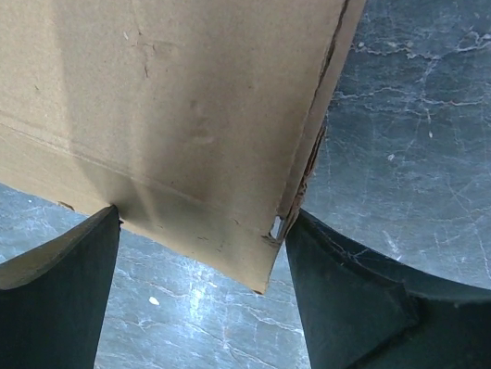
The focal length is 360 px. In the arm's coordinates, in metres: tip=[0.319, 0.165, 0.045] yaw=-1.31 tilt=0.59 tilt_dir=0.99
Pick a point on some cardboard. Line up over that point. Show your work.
Cardboard: pixel (156, 84)
Going straight down, the gripper lands at: (200, 215)
Offset right in the image: about -0.004 m
Offset up in the image: about 0.058 m
Image right, in the arm's axes = (cos(yaw), sin(yaw)) = (cos(-1.31), sin(-1.31)) = (0.258, -0.966)
Image up, in the arm's axes = (-sin(yaw), cos(yaw)) = (0.966, 0.258)
Move = offset right * image right + offset up * image up = -0.004 * (0.258, -0.966) + 0.058 * (0.966, 0.258) = (0.055, 0.019) m
Goal = tip + move = (0.319, 0.165) + (0.055, 0.019) = (0.374, 0.184) m
Length of the move = sqrt(0.055^2 + 0.019^2) = 0.058 m
Lined up already (within 0.02 m)? 0.058 >= 0.02, so no
